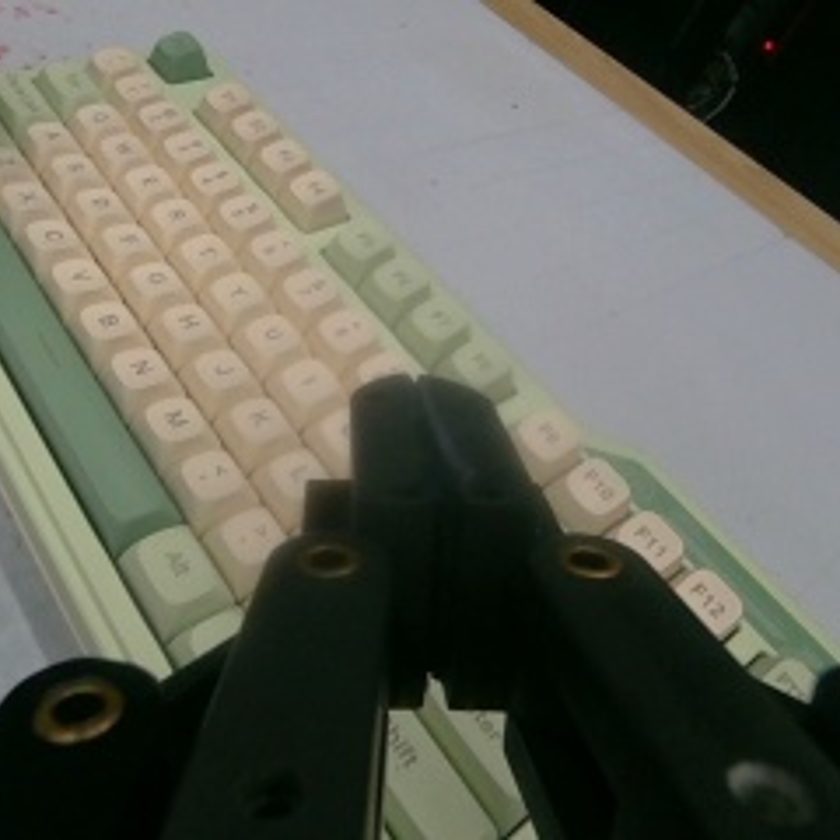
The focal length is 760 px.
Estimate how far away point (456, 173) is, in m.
0.355
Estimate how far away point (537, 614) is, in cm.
7.2
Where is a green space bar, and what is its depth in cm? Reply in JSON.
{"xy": [127, 505], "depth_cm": 17.4}
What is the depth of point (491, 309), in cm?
29.8
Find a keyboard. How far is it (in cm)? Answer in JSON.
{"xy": [166, 288], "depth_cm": 21.8}
